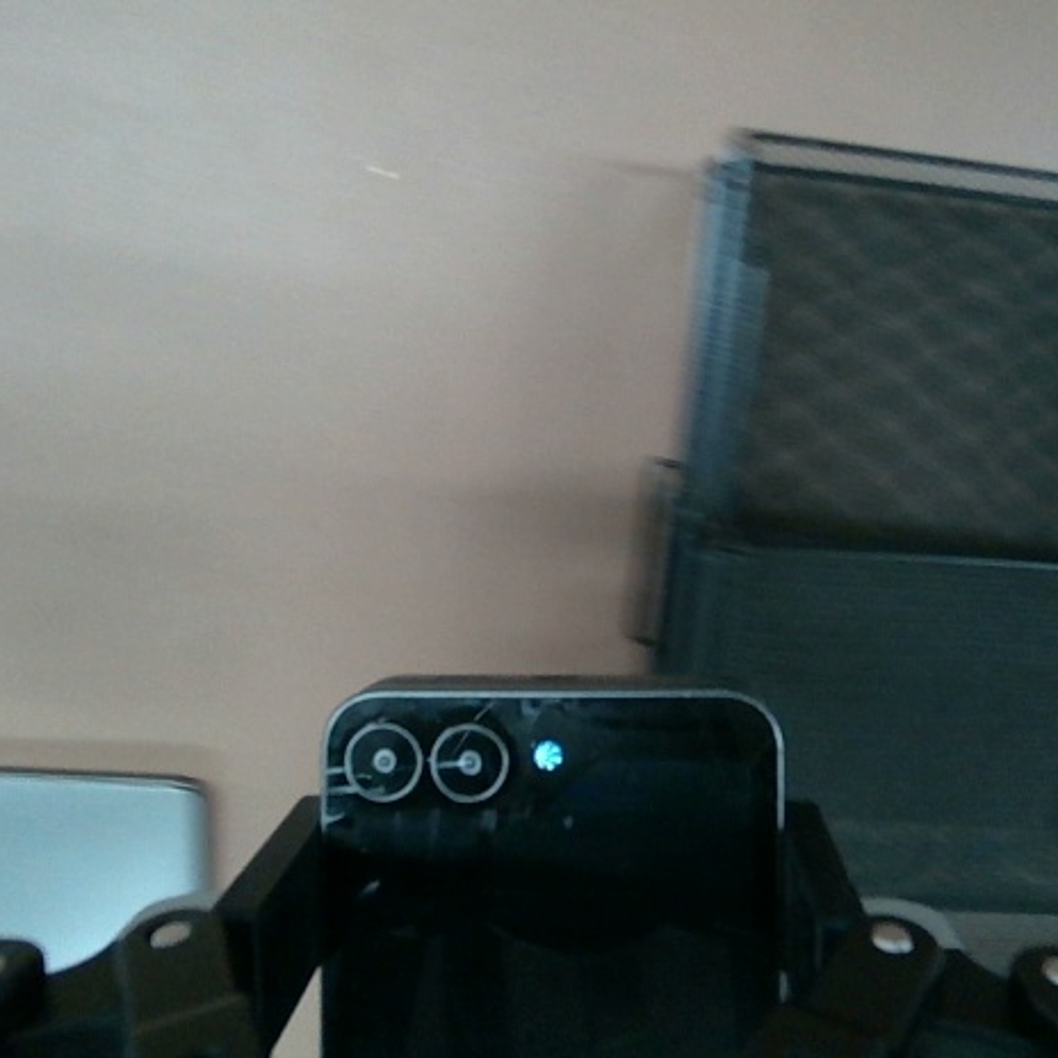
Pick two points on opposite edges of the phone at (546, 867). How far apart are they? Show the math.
True size ~ 7.0 cm
Edges: (327, 867), (778, 867)
Size in the image = 778 - 327 = 451 px
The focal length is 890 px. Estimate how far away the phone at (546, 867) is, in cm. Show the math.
Distance = focal length * true size / size in the image = 890 * 7.0 / 451 = 13.8 cm
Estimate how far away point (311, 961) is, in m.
0.14
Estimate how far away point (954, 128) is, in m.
0.40
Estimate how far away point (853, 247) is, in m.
0.40
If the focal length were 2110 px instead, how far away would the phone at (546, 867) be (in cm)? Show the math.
Distance = focal length * true size / size in the image = 2110 * 7.0 / 451 = 32.7 cm
